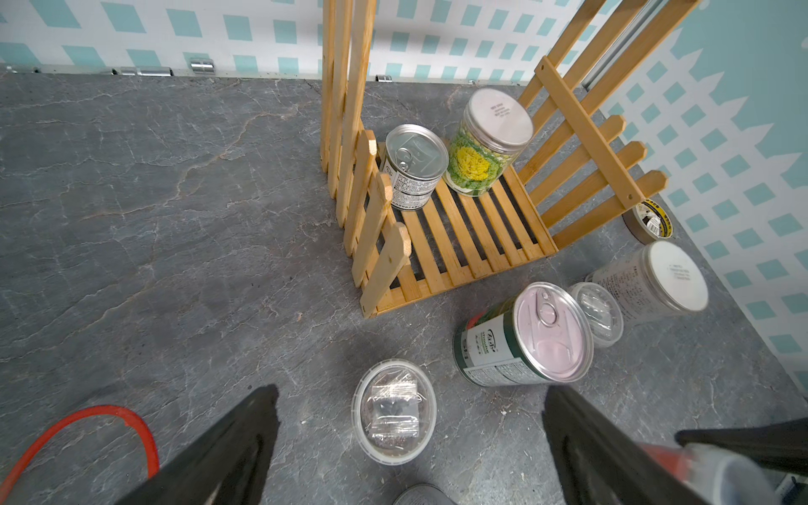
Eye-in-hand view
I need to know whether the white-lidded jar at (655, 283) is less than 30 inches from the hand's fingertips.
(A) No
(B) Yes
B
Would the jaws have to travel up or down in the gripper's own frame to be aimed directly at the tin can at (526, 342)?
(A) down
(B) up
A
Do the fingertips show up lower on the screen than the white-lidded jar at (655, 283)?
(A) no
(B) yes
B
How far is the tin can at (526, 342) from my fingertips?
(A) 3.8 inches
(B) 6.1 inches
B
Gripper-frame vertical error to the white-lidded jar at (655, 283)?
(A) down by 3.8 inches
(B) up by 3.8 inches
A
